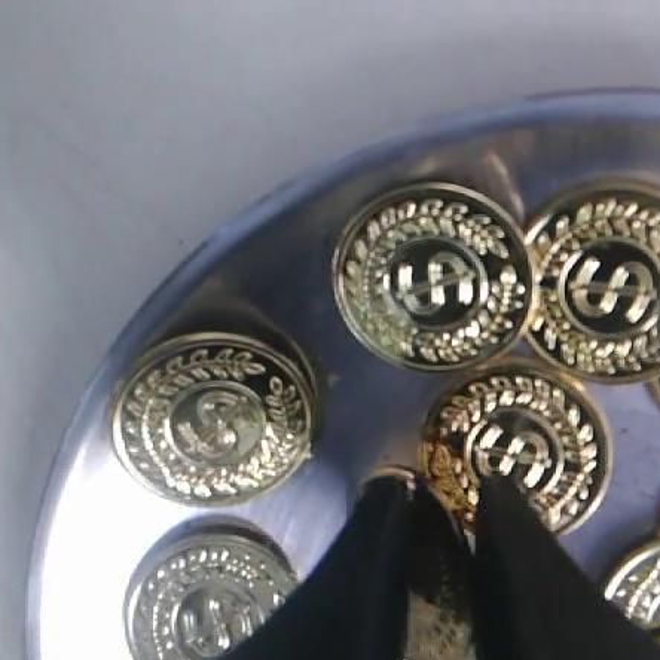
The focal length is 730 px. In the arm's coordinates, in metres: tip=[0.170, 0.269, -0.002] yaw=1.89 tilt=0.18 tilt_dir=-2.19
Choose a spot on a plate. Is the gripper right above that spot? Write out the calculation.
Plate: pixel (248, 284)
Spot straight below the gripper: (446, 533)
Offset right in the picture ≈ -0.033 m
Offset up in the picture ≈ 0.039 m
Picture right, in the arm's axes = (cos(yaw), sin(yaw)) = (cos(1.89), sin(1.89)) = (-0.314, 0.949)
Picture up, in the arm's axes = (-sin(yaw), cos(yaw)) = (-0.949, -0.314)
Move = offset right × picture right + offset up × picture up = -0.033 × (-0.314, 0.949) + 0.039 × (-0.949, -0.314) = (-0.027, -0.044) m
Goal = tip + move = (0.170, 0.269) + (-0.027, -0.044) = (0.143, 0.225) m
Length of the move = √((-0.027)² + (-0.044)²) = 0.052 m
Lined up (within 0.02 m)? 0.052 ≥ 0.02, so no
